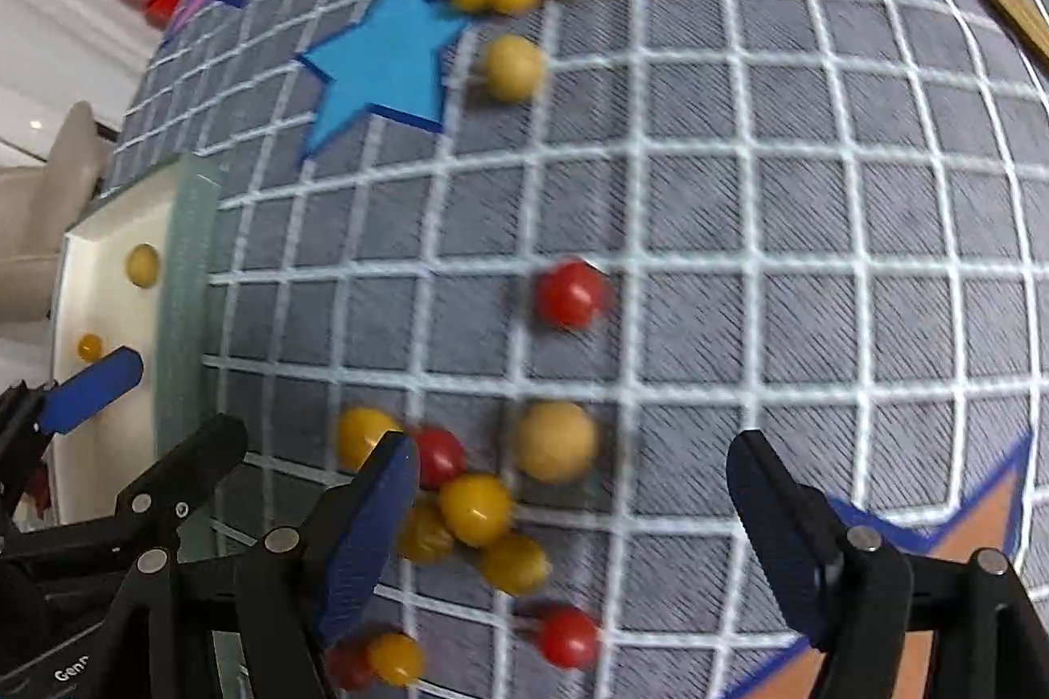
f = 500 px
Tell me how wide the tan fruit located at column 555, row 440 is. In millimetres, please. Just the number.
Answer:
27
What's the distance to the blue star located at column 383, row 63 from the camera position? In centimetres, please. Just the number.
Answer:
21.2
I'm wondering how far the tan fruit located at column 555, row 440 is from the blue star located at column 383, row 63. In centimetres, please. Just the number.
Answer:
19.6
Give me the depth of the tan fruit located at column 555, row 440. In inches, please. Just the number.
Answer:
5.6
